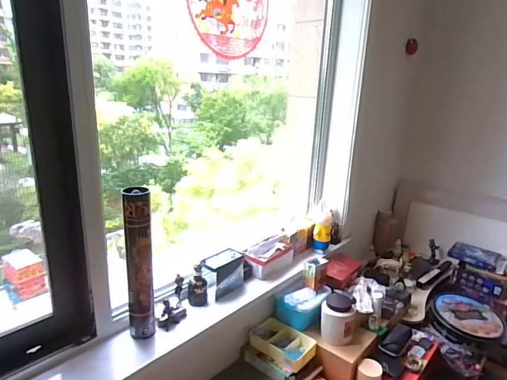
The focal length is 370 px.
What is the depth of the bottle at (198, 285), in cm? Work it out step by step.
Endpoints: (197, 264), (197, 306)
True span ≈ 13.0 cm
Span in the image = 306 - 264 = 42 px
Distance = focal length · true span / span in the image = 370 · 13.0 / 42 = 114.5 cm
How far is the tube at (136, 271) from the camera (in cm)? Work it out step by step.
Endpoints: (136, 186), (141, 339)
True span ≈ 38.4 cm
Span in the image = √((141 - 136)² + (339 - 186)²) = 153 px
Distance = focal length · true span / span in the image = 370 · 38.4 / 153 = 92.9 cm
